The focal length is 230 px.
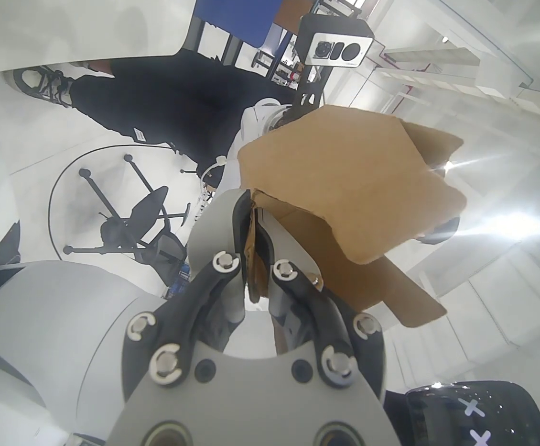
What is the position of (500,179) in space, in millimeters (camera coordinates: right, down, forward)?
(4206, -776, 4077)

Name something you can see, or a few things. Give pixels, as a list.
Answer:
- cardboard (351,184)

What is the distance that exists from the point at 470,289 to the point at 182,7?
6362 millimetres

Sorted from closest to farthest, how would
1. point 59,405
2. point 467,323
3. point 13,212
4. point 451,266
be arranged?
point 59,405 → point 13,212 → point 467,323 → point 451,266

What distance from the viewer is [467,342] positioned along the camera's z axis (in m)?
4.073

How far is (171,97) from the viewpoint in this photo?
69.7 centimetres

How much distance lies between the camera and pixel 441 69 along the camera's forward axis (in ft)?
18.091

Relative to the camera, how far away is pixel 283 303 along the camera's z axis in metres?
0.088

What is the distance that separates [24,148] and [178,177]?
2082mm

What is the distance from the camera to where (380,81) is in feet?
20.594

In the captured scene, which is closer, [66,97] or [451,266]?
[66,97]

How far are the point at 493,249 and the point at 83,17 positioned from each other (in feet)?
21.345

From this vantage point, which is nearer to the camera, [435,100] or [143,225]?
[143,225]

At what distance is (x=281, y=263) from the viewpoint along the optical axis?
0.306 feet

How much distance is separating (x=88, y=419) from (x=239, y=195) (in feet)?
1.274

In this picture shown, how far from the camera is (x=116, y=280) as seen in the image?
0.384 metres

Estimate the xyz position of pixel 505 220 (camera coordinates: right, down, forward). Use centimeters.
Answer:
(444.2, -3.0, 425.0)

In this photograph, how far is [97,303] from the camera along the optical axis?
13.11 inches
